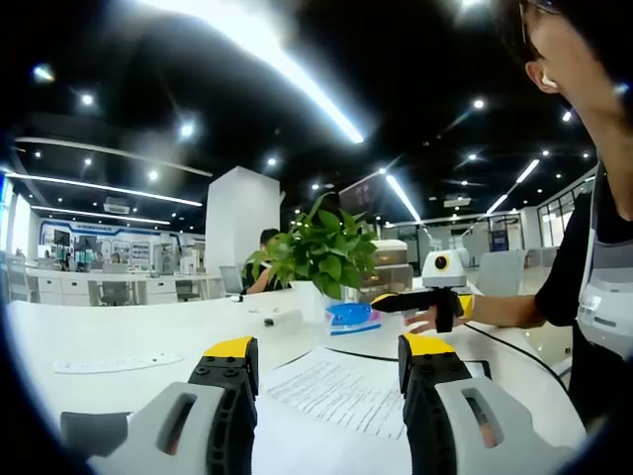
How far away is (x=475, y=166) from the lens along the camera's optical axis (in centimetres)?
366.6

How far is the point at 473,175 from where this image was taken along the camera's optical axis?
401.8 cm

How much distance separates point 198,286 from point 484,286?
3.840 meters

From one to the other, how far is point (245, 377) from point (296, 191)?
4.637m

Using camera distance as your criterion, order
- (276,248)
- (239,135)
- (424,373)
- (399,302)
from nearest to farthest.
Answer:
(424,373) < (399,302) < (276,248) < (239,135)

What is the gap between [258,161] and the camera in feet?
11.342

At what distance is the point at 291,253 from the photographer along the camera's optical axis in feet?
1.804

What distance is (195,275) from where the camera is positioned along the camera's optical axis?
2.711 metres

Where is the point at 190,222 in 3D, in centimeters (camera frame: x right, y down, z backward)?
(-374.7, -54.3, -494.8)

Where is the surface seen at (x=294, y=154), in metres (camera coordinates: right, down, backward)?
(-0.557, -1.521, -3.450)

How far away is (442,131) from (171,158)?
4689mm

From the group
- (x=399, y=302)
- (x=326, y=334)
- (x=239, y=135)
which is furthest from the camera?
(x=239, y=135)

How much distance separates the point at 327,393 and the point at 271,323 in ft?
1.231

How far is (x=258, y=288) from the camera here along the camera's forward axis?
1.339m

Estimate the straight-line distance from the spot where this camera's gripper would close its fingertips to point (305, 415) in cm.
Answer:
15.2

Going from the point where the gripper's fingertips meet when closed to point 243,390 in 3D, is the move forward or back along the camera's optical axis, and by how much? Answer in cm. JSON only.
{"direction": "back", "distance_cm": 6.4}

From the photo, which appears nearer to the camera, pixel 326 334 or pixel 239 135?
pixel 326 334

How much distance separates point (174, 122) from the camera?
6.669 ft

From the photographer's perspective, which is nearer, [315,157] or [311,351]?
[311,351]

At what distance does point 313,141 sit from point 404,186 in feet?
8.661

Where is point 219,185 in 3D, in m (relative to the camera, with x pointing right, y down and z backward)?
(-1.921, -1.010, -3.350)

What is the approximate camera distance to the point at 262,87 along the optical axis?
194.5 cm

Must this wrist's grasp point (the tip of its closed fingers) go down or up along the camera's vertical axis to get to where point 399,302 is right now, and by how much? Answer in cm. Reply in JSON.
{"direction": "down", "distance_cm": 5.0}

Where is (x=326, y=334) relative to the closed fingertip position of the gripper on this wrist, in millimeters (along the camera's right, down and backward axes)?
(5, 172, -347)

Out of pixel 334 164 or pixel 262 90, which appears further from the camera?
pixel 334 164

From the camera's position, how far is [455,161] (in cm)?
364.4

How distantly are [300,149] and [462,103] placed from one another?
2.772 m
